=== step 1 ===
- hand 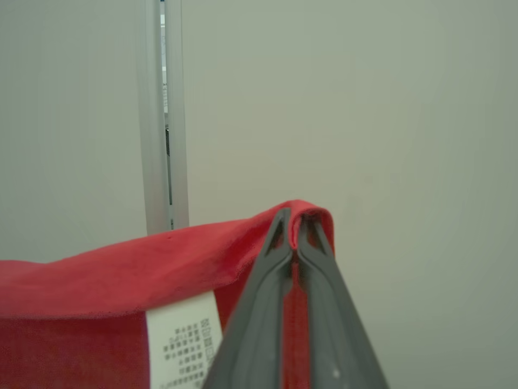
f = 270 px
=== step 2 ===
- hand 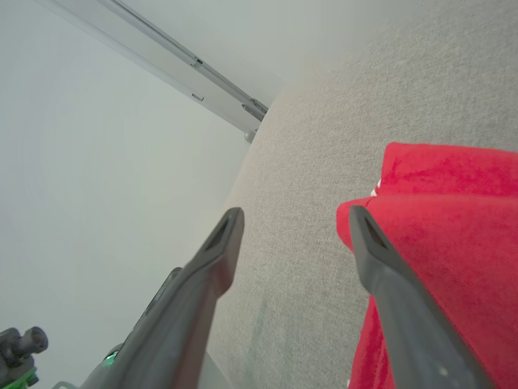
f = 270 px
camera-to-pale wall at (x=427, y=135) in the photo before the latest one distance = 0.418 m
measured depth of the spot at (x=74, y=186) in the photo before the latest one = 0.521 m
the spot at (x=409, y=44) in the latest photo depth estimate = 0.238 m
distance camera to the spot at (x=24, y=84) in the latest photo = 0.826 m
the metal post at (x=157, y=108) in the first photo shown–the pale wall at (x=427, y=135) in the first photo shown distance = 0.467 m
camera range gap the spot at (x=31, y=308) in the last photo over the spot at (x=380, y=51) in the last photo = 0.598 m
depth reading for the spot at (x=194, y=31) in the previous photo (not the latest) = 0.459 m
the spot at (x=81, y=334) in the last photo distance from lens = 0.908 m
